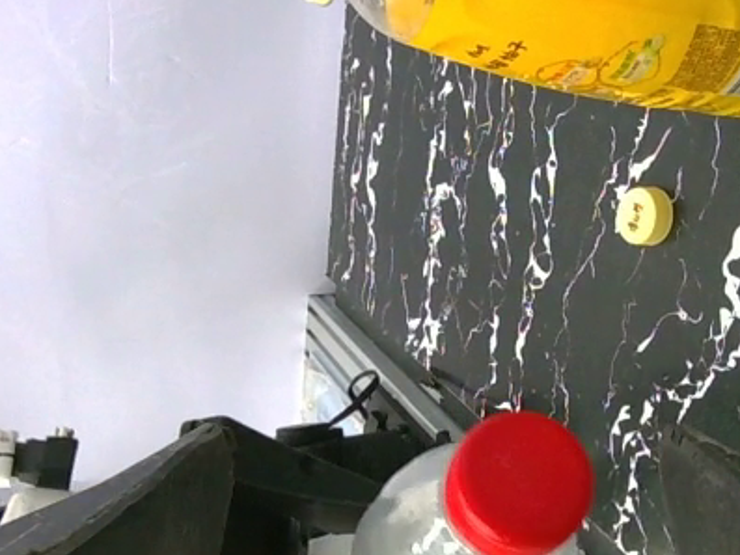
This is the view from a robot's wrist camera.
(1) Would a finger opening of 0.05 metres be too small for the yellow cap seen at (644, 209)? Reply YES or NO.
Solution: NO
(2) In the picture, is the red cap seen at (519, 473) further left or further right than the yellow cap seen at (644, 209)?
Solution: left
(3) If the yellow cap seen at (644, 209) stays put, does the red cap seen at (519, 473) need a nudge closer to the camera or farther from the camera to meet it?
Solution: farther
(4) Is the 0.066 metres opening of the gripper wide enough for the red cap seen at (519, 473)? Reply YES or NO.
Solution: YES
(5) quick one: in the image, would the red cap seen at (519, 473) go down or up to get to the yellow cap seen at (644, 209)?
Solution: up
